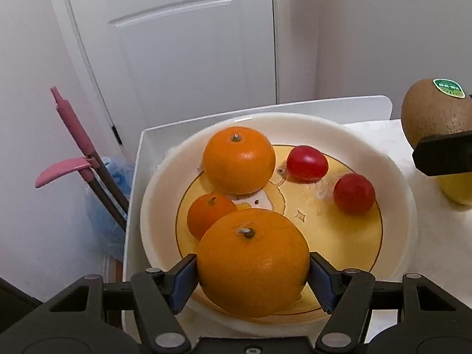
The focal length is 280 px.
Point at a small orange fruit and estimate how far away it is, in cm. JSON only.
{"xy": [239, 157], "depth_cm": 21.1}
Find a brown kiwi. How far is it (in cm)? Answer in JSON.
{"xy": [430, 111], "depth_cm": 11.5}
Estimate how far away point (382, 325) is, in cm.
16.0
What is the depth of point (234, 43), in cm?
100.6
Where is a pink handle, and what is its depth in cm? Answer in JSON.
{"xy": [69, 118], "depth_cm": 30.9}
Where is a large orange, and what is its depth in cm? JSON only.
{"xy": [254, 256], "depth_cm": 12.3}
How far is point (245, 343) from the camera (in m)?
0.06
